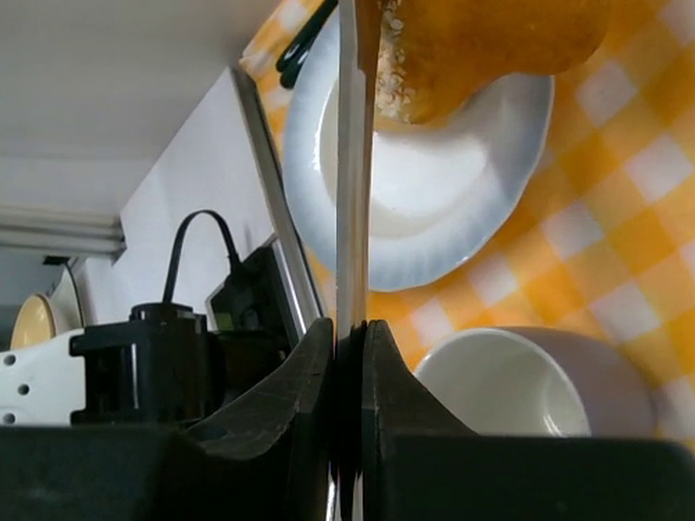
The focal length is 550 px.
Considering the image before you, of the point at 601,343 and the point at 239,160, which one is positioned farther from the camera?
the point at 239,160

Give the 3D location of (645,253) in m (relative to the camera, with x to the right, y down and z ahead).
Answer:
(0.141, -0.003, 0.250)

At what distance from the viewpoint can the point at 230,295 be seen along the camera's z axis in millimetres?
502

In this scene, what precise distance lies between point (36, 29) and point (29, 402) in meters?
0.296

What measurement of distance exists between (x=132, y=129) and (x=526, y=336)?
501 mm

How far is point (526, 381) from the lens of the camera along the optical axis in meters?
0.275

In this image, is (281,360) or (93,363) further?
(281,360)

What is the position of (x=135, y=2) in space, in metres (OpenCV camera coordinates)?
(-0.172, -0.210, 0.447)

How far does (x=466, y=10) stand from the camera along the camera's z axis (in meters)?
0.191

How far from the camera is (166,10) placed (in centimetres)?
46.0

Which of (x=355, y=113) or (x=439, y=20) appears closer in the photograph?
(x=355, y=113)

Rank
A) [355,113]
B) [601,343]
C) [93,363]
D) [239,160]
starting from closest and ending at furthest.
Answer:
1. [355,113]
2. [601,343]
3. [93,363]
4. [239,160]

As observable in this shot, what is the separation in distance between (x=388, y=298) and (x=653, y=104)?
0.189 metres

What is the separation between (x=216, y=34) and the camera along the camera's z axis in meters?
0.495

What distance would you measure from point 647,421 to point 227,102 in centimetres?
44.8

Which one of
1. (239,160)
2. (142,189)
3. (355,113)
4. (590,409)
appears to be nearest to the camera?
(355,113)

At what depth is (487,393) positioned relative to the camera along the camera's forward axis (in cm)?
25.5

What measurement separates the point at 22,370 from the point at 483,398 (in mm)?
274

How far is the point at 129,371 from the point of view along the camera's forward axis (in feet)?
1.119

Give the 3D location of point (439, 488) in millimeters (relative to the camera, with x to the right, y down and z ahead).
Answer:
(5, 13, 31)

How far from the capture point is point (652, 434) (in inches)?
9.23

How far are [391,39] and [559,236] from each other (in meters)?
0.149

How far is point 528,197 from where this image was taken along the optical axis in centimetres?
29.6
